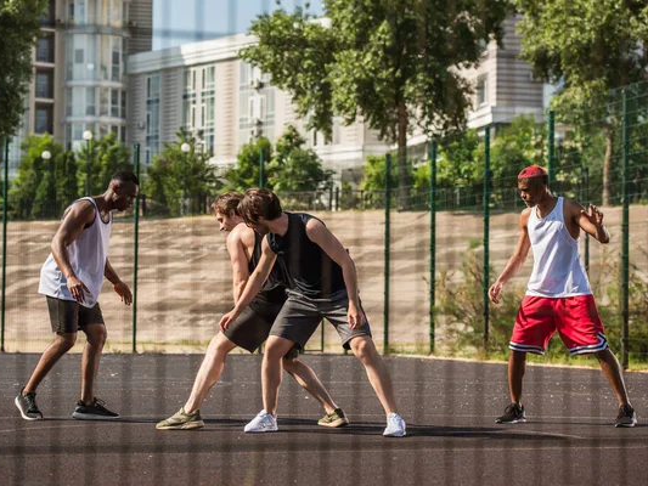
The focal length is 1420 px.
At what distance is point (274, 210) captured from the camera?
827 centimetres

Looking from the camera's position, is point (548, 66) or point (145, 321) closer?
point (145, 321)

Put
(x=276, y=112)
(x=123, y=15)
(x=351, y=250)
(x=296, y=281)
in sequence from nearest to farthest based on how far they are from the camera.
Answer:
1. (x=123, y=15)
2. (x=296, y=281)
3. (x=351, y=250)
4. (x=276, y=112)

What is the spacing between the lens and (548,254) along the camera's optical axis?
923 cm

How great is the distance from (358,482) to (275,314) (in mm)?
2452

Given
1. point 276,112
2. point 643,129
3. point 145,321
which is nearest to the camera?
point 643,129

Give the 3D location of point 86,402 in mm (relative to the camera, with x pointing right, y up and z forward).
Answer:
(-1587, -1070, 9511)

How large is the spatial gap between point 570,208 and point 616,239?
19512mm

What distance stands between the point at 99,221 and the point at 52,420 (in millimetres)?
1357

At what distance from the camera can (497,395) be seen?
469 inches

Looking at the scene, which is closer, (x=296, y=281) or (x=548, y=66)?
(x=296, y=281)

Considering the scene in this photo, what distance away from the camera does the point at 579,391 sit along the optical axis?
12229 millimetres

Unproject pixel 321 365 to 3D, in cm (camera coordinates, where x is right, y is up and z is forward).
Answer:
(-3, -140, 1630)

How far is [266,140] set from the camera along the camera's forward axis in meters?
61.6

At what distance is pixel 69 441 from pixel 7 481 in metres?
1.64

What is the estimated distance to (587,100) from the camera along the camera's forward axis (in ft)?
57.2

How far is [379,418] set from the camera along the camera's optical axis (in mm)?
9769

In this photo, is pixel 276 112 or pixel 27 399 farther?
pixel 276 112

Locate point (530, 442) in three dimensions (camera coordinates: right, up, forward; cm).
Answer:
(121, -117, 835)

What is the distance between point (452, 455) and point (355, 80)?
1355 inches

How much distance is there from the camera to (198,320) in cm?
2606

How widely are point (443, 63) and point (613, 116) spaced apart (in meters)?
26.5

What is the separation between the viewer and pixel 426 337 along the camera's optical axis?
74.9 ft
